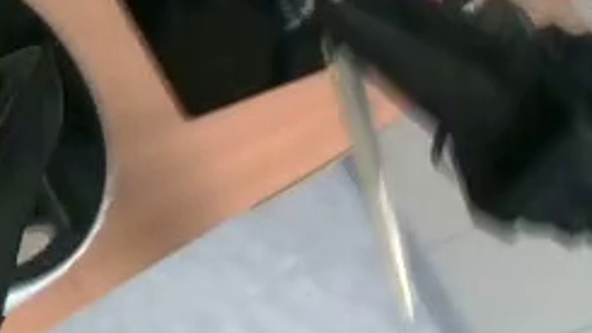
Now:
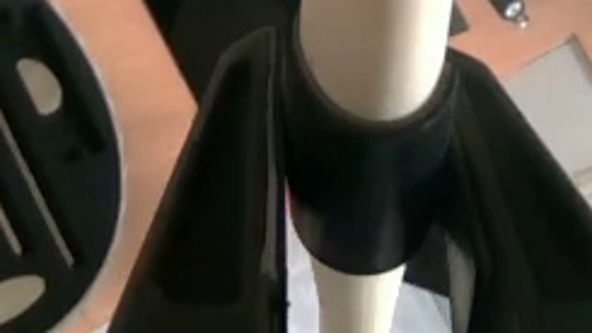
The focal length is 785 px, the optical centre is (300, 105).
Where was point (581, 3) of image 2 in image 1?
[549, 0]
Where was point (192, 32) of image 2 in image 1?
[171, 40]
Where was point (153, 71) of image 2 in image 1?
[136, 76]
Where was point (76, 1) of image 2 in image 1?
[64, 15]
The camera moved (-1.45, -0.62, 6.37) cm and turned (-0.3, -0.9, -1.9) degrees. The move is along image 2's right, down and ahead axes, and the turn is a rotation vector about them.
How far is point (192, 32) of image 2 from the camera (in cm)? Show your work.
Match in image 1: (171, 40)
Lens distortion: small
Without the rotation = (171, 40) rotated by (0.3, 0.9, 1.9) degrees = (186, 32)
Shift in x = 186 − 192 = -6 px, too small to triangulate
Depth by eye ≈ 68.7 cm
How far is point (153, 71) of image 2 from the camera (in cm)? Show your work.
Match in image 1: (136, 76)
Lens distortion: small
Without the rotation = (136, 76) rotated by (0.3, 0.9, 1.9) degrees = (150, 67)
Shift in y = 67 − 71 = -4 px, too small to triangulate
Depth by eye ≈ 62.0 cm
